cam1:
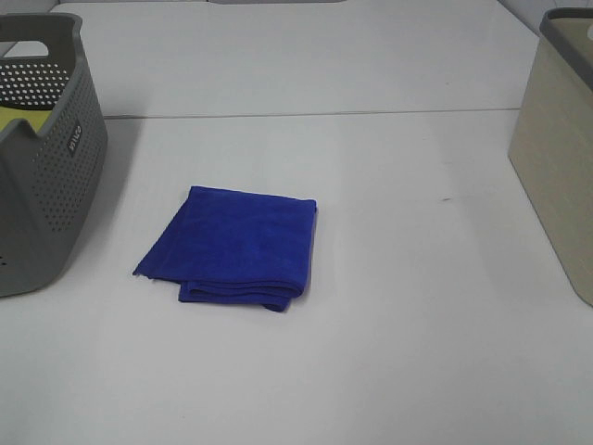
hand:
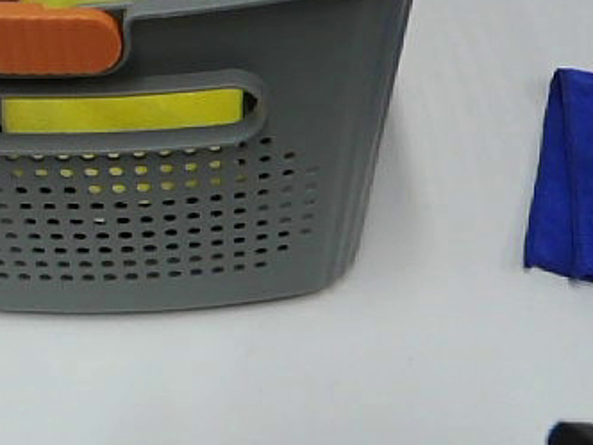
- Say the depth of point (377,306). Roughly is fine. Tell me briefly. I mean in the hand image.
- The depth is 42 cm.
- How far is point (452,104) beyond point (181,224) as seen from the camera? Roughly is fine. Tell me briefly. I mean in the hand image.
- Looks like 15 cm.
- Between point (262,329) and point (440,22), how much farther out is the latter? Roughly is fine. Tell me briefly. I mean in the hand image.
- Approximately 15 cm.
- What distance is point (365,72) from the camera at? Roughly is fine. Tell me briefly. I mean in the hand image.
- Its depth is about 31 cm.
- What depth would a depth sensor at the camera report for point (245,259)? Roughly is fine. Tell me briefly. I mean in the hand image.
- About 38 cm from the camera.
